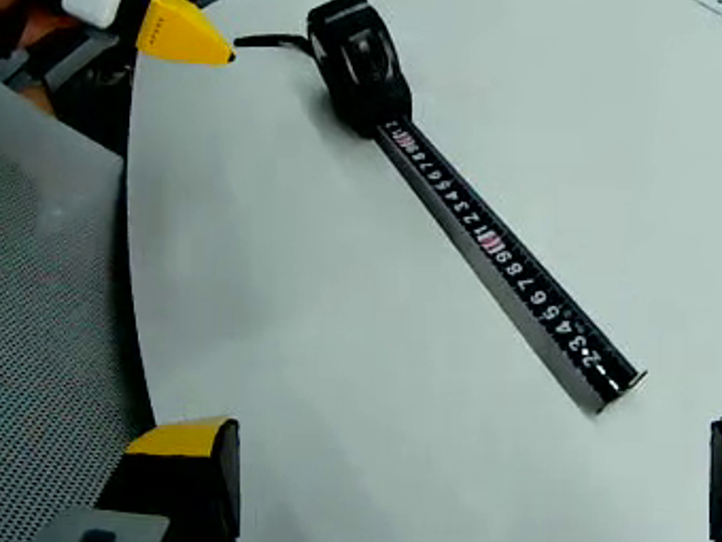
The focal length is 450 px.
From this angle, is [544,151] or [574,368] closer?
[574,368]

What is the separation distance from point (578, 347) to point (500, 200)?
0.336 feet

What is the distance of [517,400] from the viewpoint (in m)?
0.19

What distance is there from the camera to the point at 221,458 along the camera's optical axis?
0.305 ft

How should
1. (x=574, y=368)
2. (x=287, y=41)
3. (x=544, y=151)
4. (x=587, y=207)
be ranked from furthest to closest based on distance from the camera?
(x=287, y=41) > (x=544, y=151) > (x=587, y=207) > (x=574, y=368)

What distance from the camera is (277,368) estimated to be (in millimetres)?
238

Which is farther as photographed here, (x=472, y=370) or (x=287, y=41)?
(x=287, y=41)

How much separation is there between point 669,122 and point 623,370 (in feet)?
0.62

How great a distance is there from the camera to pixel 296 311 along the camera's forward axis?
25.2cm

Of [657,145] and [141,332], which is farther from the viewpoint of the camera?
[141,332]

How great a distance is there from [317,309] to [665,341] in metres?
0.18

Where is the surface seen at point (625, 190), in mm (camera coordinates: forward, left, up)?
(227, -153, 45)

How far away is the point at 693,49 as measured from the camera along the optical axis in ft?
0.87

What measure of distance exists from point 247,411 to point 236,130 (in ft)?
0.75

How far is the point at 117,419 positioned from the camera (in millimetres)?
259

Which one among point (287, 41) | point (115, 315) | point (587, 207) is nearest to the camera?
point (587, 207)

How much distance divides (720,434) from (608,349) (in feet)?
0.33

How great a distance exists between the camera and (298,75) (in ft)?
1.23

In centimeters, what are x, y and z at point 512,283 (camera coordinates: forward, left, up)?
(21.0, -7.3, -0.7)

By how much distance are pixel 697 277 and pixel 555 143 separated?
12.4cm

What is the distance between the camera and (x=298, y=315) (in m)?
0.25

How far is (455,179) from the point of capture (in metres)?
0.25

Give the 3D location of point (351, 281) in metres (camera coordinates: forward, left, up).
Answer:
(0.251, 0.005, -0.006)
